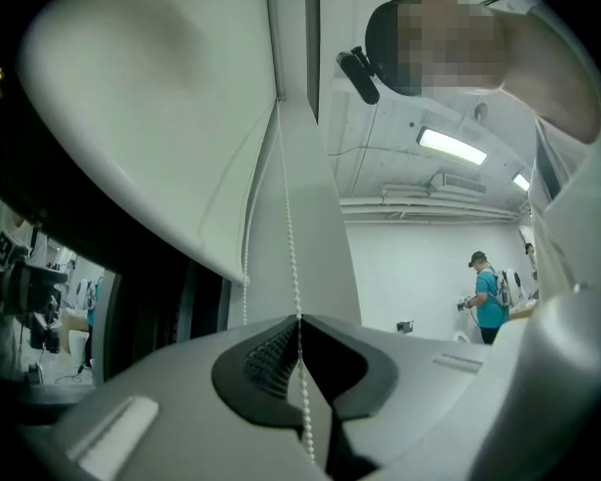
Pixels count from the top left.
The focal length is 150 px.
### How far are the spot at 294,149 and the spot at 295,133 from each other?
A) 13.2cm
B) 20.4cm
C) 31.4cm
A

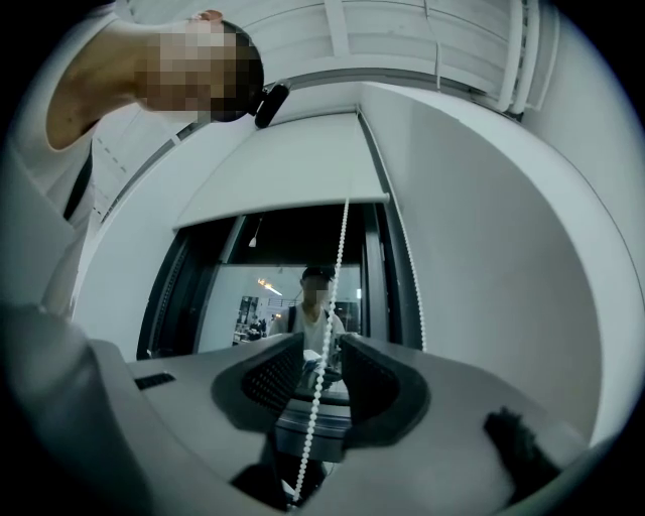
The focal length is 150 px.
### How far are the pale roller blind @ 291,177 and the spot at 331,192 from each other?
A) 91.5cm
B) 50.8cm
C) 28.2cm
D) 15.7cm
D

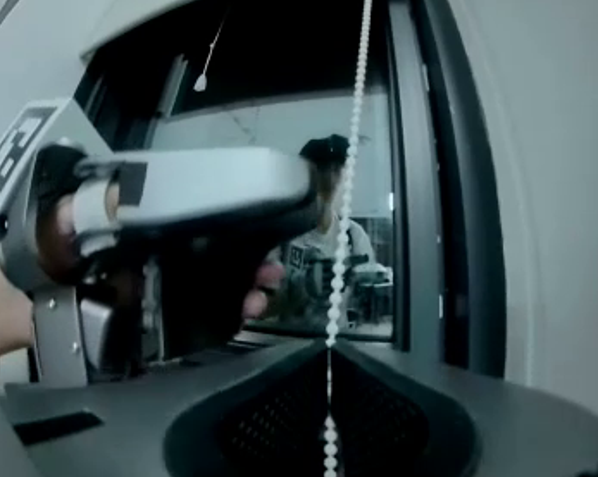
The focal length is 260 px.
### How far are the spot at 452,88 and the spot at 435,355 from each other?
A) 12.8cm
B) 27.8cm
B

